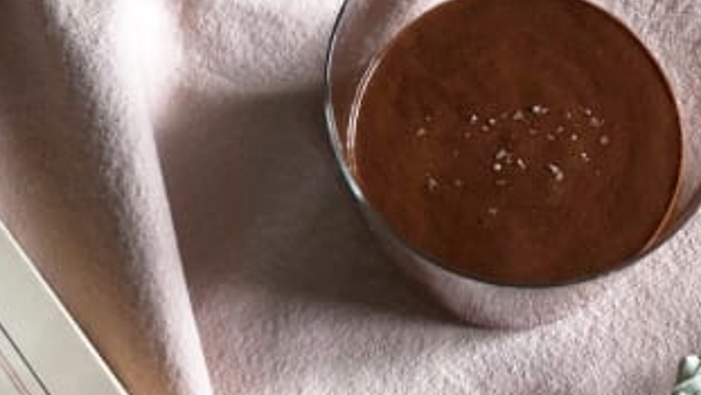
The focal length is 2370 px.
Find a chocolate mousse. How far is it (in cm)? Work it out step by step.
Location: (519, 138)
Endpoints: (357, 100), (679, 174)
Apparent size = √((679 - 357)² + (174 - 100)²) = 330 px
Actual size ≈ 6.9 cm
Distance = focal length × actual size / apparent size = 2370 × 6.9 / 330 = 49.6 cm
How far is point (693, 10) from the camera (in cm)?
50.3
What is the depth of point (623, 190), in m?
0.49
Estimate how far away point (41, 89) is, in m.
0.52
